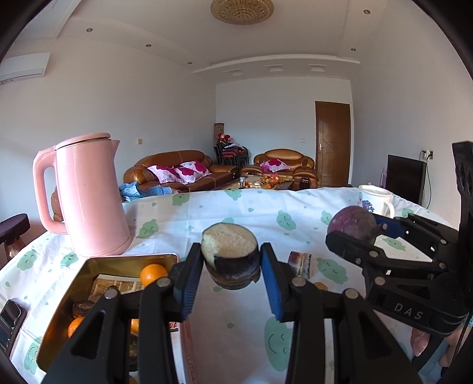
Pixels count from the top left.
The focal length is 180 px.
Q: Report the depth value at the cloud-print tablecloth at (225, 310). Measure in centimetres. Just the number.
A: 18.8
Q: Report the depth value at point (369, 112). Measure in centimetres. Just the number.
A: 237.3
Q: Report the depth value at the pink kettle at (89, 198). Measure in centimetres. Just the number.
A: 24.1
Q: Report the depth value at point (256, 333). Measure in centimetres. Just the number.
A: 15.3
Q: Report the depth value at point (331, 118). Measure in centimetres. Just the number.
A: 345.4
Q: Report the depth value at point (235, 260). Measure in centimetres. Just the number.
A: 9.8
